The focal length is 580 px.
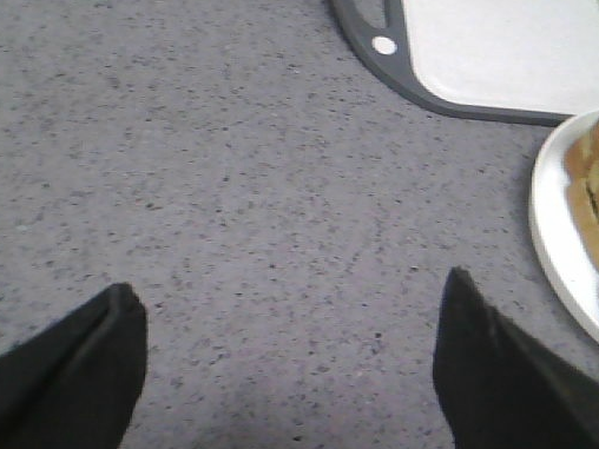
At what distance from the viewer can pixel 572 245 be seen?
0.316 metres

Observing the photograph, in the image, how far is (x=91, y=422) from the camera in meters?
0.093

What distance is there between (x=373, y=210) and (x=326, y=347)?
8.1 centimetres

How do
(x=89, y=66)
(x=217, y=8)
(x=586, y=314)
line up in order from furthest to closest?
1. (x=217, y=8)
2. (x=89, y=66)
3. (x=586, y=314)

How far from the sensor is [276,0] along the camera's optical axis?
37.7cm

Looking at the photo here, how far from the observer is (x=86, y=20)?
0.338 m

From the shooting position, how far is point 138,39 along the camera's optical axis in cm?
33.8

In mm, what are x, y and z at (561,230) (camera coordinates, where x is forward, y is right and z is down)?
(320, 145, 3)

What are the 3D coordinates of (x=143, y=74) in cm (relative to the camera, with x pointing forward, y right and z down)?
(32.6, -8.8, -8.5)

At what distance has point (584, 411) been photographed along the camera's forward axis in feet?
0.245

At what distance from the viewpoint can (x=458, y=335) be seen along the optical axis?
0.112 m

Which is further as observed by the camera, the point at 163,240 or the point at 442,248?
the point at 442,248

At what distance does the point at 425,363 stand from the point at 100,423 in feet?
0.658

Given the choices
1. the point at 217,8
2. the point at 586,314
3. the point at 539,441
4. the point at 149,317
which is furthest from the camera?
the point at 217,8

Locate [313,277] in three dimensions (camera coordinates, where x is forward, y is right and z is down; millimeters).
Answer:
(284, 7, 26)

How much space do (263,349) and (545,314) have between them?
146 mm

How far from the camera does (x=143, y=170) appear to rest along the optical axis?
0.969 ft

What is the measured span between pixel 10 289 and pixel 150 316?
6.0 centimetres

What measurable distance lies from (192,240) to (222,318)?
0.042 meters

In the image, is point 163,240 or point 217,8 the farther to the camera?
point 217,8

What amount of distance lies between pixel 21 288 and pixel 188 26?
0.184 metres

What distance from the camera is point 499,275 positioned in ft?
0.997

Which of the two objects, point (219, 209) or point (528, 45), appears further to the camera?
point (528, 45)
